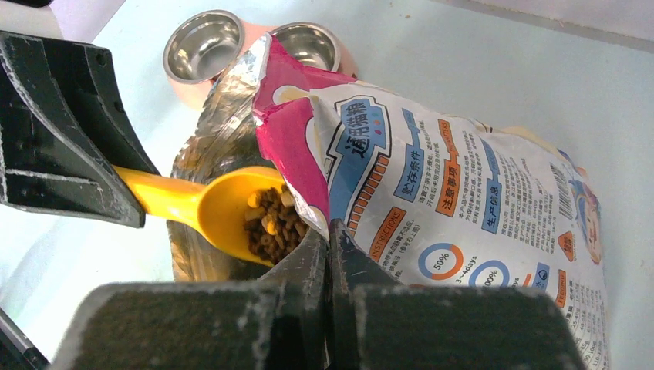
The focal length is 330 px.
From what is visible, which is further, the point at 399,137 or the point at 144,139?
the point at 144,139

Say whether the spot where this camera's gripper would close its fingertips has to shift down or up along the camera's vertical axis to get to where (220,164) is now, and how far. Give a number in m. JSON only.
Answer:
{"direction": "up", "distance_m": 0.032}

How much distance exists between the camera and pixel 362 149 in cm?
17.1

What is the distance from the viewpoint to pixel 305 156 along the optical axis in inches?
5.42

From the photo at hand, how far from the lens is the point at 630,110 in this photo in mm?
379

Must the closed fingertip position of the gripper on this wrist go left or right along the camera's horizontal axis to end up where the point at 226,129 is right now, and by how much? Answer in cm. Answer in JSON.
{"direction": "left", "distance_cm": 6.7}

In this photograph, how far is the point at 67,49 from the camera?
210 mm

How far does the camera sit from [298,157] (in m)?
0.135

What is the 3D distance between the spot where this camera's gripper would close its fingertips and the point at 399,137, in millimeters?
68

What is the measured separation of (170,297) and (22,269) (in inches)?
25.70

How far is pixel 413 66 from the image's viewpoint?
46.2 cm

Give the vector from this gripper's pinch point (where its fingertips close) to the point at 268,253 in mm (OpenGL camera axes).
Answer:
(-38, -26, -62)

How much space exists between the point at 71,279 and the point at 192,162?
1.308ft

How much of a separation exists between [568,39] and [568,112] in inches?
4.28

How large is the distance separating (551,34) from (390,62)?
0.690ft

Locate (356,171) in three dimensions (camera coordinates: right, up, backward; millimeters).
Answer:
(14, 7, -170)

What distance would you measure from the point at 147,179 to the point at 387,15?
440mm

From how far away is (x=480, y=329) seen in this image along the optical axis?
3.1 cm

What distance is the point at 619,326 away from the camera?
1.034 feet

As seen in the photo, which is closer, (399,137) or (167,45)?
(399,137)

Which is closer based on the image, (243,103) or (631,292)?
(243,103)

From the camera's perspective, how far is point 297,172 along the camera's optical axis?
0.132m

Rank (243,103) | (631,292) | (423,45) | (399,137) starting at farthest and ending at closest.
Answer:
(423,45) > (631,292) > (243,103) > (399,137)

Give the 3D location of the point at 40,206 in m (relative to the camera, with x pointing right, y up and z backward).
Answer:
(-0.177, -0.013, -0.201)

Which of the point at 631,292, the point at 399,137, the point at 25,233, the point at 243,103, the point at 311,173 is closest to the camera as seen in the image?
the point at 311,173

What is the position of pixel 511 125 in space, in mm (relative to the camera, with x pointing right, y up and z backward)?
(223, 74, -404)

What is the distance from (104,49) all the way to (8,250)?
49.0 centimetres
